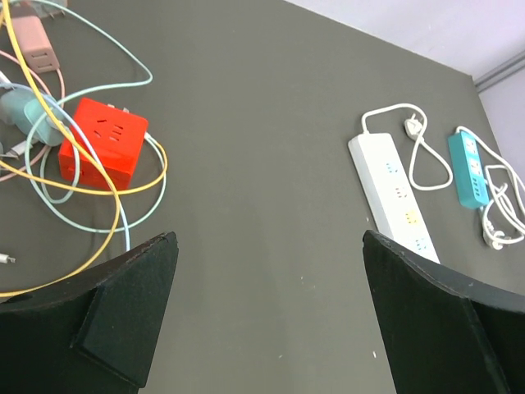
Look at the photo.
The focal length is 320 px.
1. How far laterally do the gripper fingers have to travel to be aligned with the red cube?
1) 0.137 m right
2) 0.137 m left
2
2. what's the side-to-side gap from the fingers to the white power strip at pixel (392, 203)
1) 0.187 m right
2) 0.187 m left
1
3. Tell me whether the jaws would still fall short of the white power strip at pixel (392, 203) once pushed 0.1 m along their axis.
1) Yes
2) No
1
